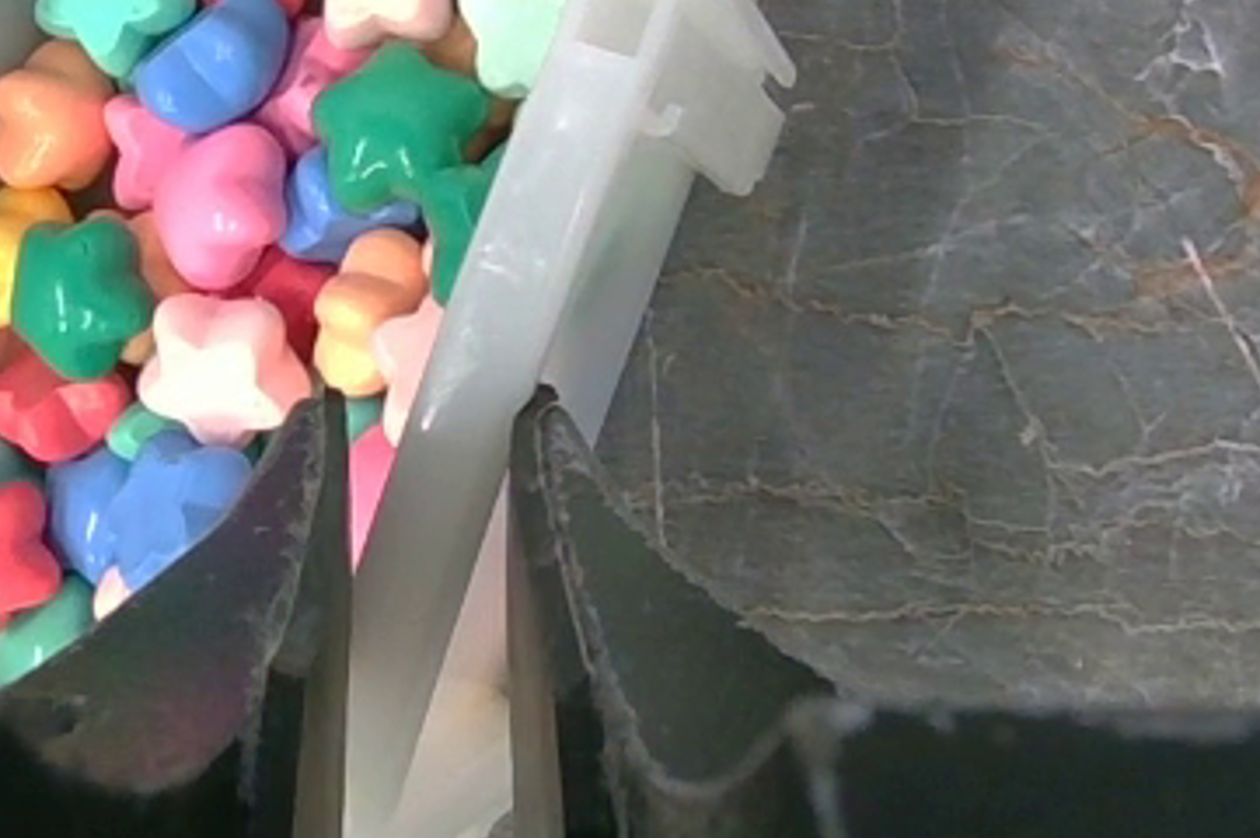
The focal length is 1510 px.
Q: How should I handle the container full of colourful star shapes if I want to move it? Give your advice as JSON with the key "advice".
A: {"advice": "Keep it level and move it slowly so the small pieces don't spill out."}
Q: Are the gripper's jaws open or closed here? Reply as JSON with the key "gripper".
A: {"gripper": "open"}
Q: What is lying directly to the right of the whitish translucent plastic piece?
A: A dark grey veined stone-like surface
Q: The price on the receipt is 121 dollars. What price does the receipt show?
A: 121 dollars
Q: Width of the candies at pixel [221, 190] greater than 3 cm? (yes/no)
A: No.
